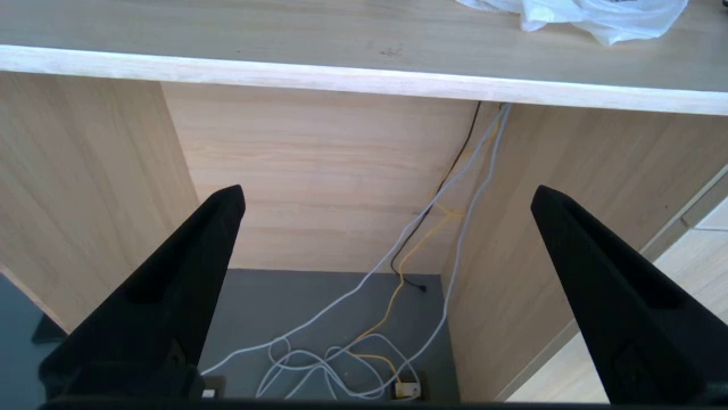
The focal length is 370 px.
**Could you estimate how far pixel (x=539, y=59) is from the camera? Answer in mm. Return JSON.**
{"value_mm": 301}

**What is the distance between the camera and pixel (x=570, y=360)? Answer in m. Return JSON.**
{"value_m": 0.655}

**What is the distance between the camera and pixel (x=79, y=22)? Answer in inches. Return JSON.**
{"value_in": 11.6}

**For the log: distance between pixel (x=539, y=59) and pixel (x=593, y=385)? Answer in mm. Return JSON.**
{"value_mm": 692}

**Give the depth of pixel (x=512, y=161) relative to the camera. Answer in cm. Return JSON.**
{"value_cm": 81.2}

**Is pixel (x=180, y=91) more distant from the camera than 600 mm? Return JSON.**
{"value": true}

